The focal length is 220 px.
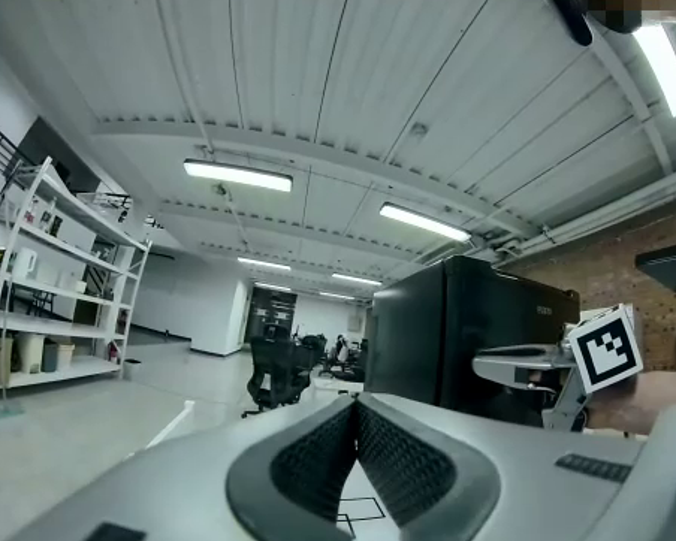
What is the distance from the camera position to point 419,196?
258.9 centimetres

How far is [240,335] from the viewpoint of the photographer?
451.6cm

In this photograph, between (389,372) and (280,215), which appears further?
(280,215)

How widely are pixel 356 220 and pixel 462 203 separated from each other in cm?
155.6

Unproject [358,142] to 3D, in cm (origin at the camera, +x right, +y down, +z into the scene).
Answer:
(17.9, -121.6, 199.5)

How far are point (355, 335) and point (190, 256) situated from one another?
3730mm

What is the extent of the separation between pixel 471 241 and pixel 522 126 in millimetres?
1859

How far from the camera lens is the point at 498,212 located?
239.1 centimetres

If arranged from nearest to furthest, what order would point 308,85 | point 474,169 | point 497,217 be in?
point 308,85 → point 474,169 → point 497,217

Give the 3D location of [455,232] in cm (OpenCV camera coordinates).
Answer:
(137.9, -46.6, 246.5)

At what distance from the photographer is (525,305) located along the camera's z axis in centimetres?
31.3

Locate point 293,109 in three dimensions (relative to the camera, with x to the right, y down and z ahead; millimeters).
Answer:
(-389, -1380, 1719)

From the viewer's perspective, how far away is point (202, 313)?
13.510 ft

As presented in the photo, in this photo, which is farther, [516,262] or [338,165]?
[516,262]

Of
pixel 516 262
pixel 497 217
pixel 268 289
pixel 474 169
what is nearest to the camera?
pixel 474 169

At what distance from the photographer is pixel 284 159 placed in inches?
90.55

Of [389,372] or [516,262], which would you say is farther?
[516,262]

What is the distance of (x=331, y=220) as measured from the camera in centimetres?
350.2

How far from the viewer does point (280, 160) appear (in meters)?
2.327

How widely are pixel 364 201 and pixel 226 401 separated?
10.397 feet

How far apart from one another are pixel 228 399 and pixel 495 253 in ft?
14.179

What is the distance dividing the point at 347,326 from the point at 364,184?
3002mm

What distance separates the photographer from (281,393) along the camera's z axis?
2100 millimetres
